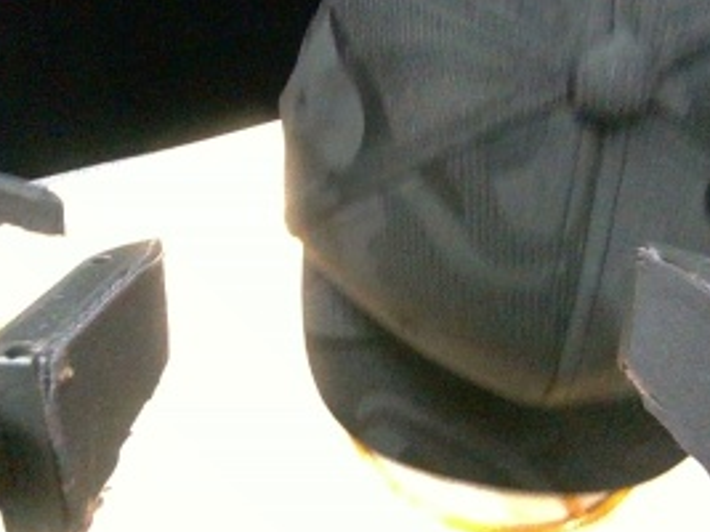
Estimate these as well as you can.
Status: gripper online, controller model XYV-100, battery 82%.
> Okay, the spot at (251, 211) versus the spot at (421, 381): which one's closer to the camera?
The spot at (421, 381).
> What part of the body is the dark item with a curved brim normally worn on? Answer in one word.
Head
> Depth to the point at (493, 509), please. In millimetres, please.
265 millimeters.
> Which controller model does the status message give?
The controller model is XYV-100.
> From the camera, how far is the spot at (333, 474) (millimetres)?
276 millimeters.
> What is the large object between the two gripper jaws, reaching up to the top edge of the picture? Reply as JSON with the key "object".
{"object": "baseball cap"}
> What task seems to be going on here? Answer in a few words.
Gripping or placing a cap
